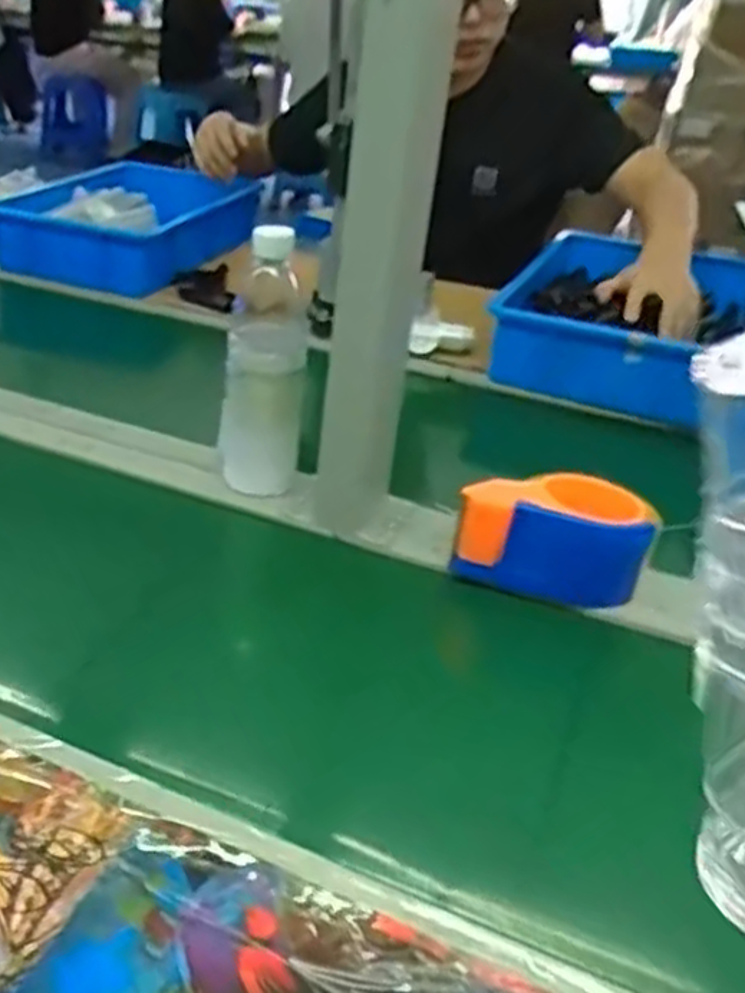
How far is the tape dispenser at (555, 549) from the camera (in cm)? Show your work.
Edge pixels: (459, 513), (649, 557)
Physical size ≈ 15.1 cm
Apparent size = sqrt((649 - 459)^2 + (557 - 513)^2) = 195 px
Focal length ≈ 910 px
Depth = focal length * physical size / apparent size = 910 * 15.1 / 195 = 70.5 cm
